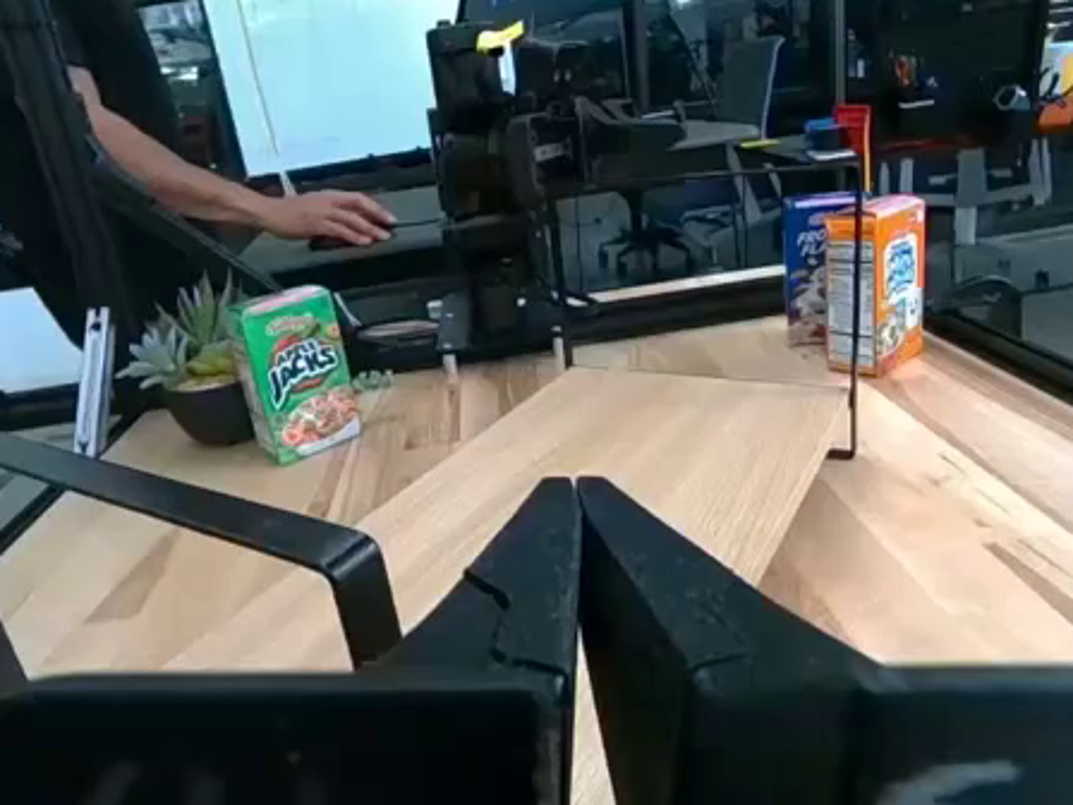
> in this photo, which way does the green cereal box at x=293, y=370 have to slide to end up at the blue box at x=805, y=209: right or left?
right
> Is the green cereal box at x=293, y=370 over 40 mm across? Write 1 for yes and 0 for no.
1
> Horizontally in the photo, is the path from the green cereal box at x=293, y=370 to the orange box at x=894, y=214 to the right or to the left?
right
